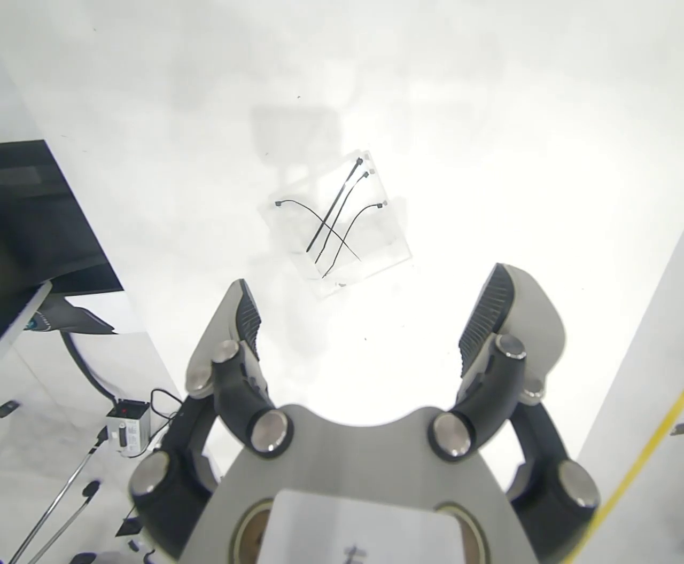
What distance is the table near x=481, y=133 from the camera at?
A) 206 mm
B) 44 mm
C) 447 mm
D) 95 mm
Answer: A
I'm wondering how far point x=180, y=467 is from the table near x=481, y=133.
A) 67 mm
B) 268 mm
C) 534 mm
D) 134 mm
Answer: B
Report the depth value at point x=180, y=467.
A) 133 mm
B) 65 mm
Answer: B
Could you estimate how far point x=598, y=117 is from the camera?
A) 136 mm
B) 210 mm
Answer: B
